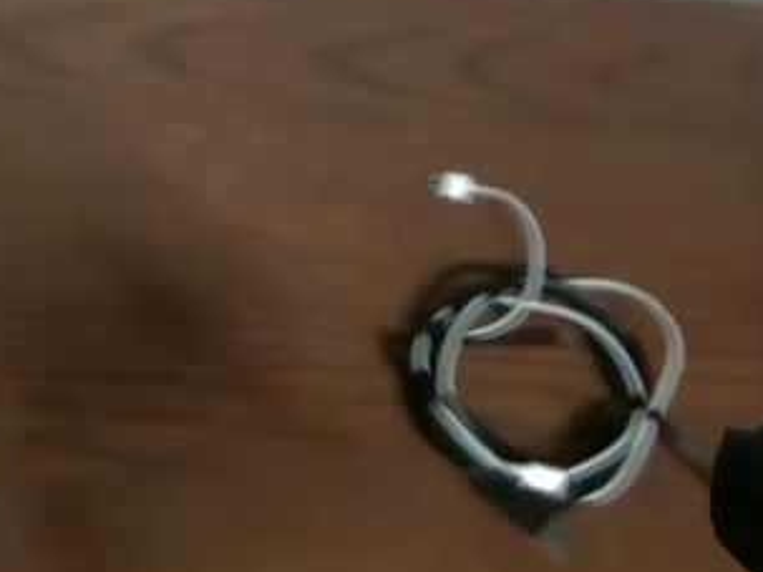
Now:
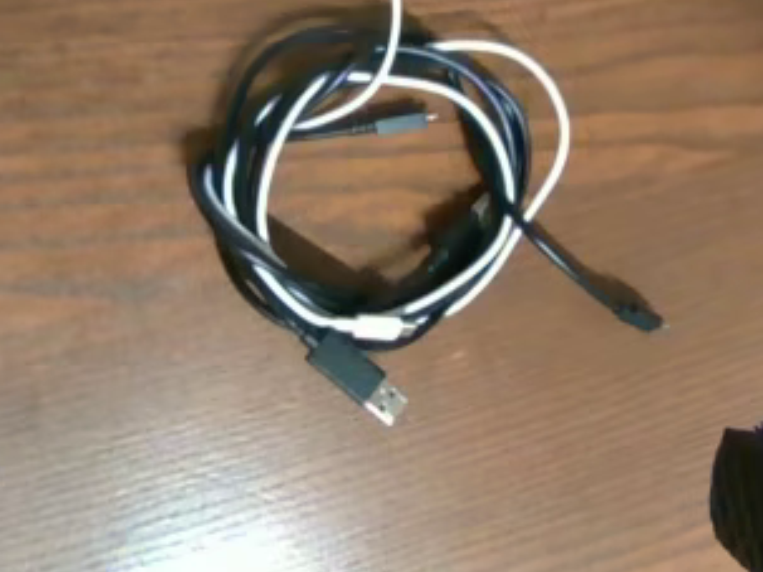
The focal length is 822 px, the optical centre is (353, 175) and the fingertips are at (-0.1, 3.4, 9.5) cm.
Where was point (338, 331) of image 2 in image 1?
[513, 474]
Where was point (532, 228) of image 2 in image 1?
[660, 419]
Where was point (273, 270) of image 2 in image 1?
[463, 422]
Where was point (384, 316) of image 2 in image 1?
[549, 469]
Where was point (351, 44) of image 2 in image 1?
[504, 279]
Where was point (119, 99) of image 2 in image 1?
[335, 304]
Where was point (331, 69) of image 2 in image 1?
[490, 292]
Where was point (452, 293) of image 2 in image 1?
[602, 463]
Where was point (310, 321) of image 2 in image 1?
[491, 464]
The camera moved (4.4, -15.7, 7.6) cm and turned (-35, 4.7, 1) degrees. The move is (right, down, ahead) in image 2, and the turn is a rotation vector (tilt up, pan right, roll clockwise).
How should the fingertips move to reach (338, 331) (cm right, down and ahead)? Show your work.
Same point in image 1: (513, 474)
Lens distortion: small
Without the rotation = (513, 474) rotated by (35, -4.7, -1) degrees = (439, -48)
Disparity in y = -48 − 331 = -379 px
Pixels from centre = -48 − 175 = -223 px
Depth = (focal length × move down − pixels from centre × move ahead) ÷ disparity = (822 × (-15.7) − (-223) × 7.6) ÷ (-379) = (-12905.4 − (-1694.8)) ÷ (-379) = -11210.6 ÷ (-379) = 29.6 cm
Right of the camera = (x − centre x) × depth ÷ focal length = (338 − 353) × 29.6 ÷ 822 = -0.5 cm
Down from the camera = (y − centre y) × depth ÷ focal length = (331 − 175) × 29.6 ÷ 822 = 5.6 cm
From the fingertips = (right, down, depth) − fingertips = (-0.5, 5.6, 29.6) − (-0.1, 3.4, 9.5) = (-0.4, 2.2, 20.1) cm
Would the fingertips close on that exact spot? no
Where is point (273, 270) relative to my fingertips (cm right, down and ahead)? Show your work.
Same point in image 1: (463, 422)
Lens distortion: small
Without the rotation = (463, 422) rotated by (35, -4.7, -1) degrees = (393, -98)
Disparity in y = -98 − 270 = -368 px
Pixels from centre = -98 − 175 = -273 px
Depth = (focal length × move down − pixels from centre × move ahead) ÷ disparity = (822 × (-15.7) − (-273) × 7.6) ÷ (-368) = (-12905.4 − (-2074.8)) ÷ (-368) = -10830.6 ÷ (-368) = 29.4 cm
Right of the camera = (x − centre x) × depth ÷ focal length = (273 − 353) × 29.4 ÷ 822 = -2.9 cm
Down from the camera = (y − centre y) × depth ÷ focal length = (270 − 175) × 29.4 ÷ 822 = 3.4 cm
From the fingertips = (right, down, depth) − fingertips = (-2.9, 3.4, 29.4) − (-0.1, 3.4, 9.5) = (-2.8, 0.0, 19.9) cm
Would the fingertips close on that exact spot? no
